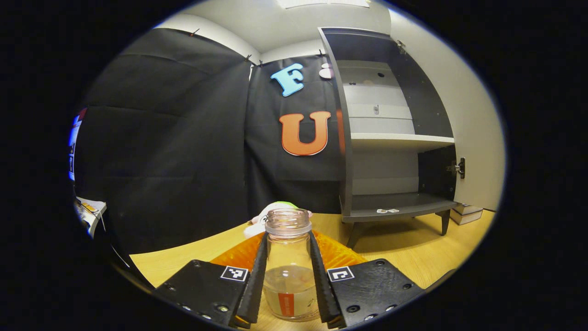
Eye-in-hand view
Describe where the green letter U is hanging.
The letter U is orange-red, not green, and it hangs against the black cloth below the blue F.
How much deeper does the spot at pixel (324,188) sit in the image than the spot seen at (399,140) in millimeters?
461 mm
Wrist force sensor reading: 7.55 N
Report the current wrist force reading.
7.55 N
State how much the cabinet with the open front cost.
Can't tell from the photo.
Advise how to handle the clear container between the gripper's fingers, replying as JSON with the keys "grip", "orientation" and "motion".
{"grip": "firm but gentle, so it neither slips nor cracks", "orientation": "keep it upright, as the top looks open", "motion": "slow and smooth, without sudden tilts"}
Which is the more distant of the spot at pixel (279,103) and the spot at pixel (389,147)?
the spot at pixel (279,103)
